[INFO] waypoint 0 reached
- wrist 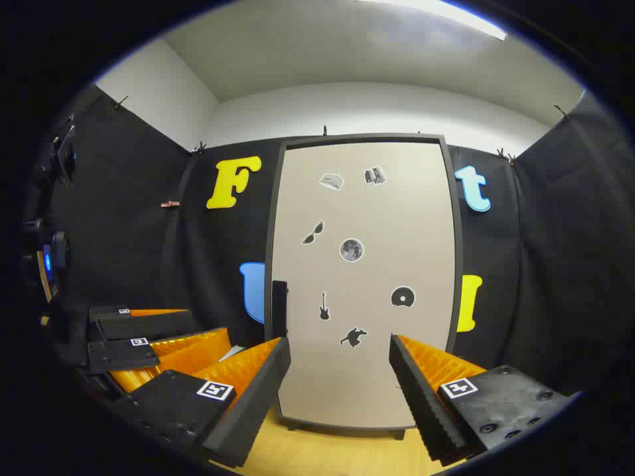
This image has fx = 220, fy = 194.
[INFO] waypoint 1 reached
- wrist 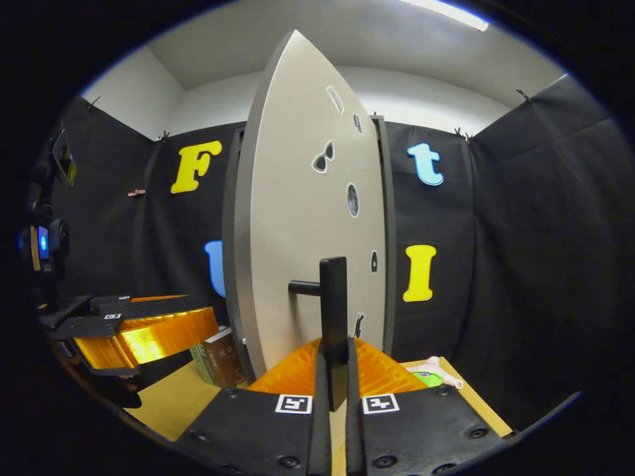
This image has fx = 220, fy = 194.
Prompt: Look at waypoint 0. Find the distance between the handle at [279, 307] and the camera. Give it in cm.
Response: ~37.8 cm.

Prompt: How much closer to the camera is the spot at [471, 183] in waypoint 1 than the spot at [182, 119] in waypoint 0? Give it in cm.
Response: 80.9 cm.

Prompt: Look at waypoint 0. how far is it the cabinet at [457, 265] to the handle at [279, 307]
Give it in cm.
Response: ~33.9 cm.

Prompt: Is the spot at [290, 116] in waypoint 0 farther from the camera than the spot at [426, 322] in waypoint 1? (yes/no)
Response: Yes.

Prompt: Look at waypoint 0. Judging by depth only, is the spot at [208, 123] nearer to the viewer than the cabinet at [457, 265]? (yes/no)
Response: No.

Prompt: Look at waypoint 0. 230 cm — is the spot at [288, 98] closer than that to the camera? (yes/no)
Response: Yes.

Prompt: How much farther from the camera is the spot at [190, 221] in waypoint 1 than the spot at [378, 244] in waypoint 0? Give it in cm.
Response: 11.3 cm.

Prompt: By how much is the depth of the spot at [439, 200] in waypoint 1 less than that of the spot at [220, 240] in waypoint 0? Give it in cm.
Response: 46.2 cm.

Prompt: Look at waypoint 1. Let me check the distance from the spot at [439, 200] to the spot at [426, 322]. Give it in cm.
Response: ~38.7 cm.

